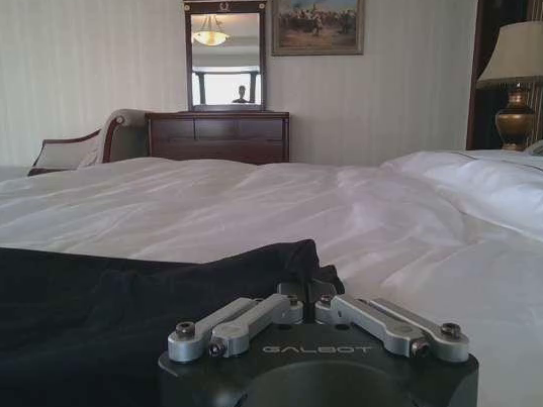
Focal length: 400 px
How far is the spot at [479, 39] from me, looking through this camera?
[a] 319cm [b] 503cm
a
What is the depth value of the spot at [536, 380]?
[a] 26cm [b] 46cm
a
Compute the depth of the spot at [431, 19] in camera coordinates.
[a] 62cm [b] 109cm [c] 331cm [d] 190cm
c
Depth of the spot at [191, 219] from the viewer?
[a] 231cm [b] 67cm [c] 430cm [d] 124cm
b
